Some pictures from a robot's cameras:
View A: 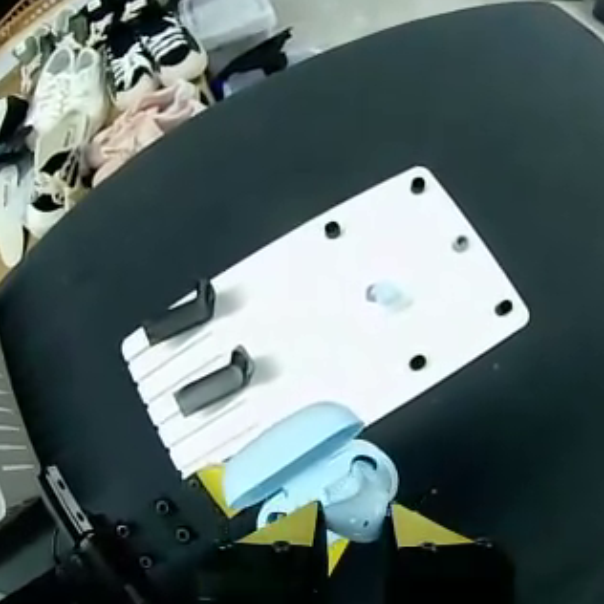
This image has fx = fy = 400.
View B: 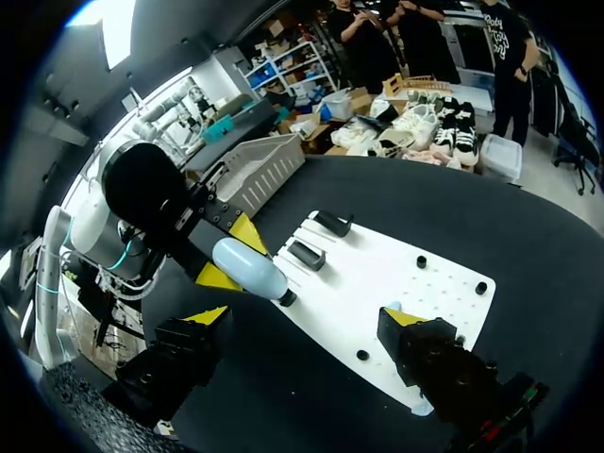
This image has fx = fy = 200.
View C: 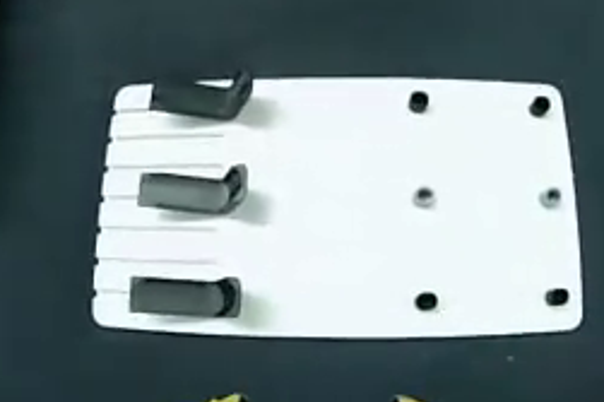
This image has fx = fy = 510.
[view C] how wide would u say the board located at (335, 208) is 6.3 inches.
